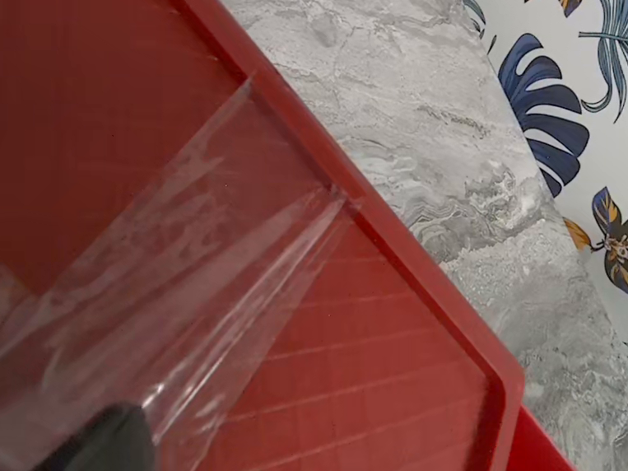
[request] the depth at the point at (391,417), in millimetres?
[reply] about 148 millimetres
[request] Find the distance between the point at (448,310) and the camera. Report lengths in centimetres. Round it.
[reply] about 16 centimetres
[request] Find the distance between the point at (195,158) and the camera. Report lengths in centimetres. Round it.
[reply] about 13 centimetres
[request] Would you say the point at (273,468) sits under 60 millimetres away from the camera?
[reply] no
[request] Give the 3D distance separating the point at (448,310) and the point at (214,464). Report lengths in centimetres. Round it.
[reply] about 8 centimetres
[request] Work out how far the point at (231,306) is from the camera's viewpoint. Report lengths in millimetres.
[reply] about 129 millimetres
